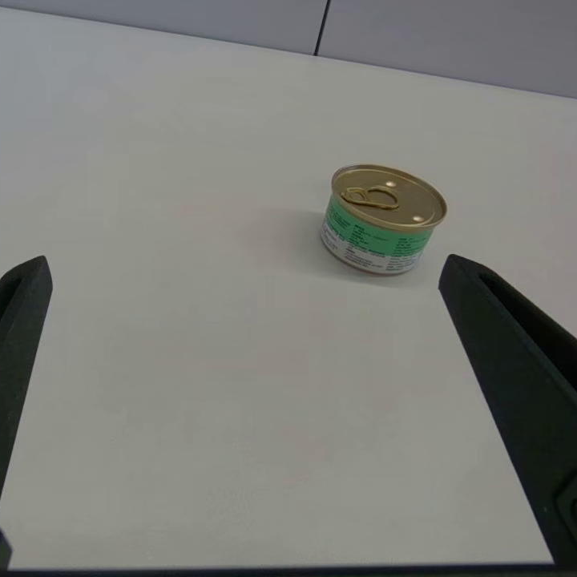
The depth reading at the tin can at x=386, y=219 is 28.4 cm.
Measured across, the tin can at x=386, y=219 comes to 5.9 cm.
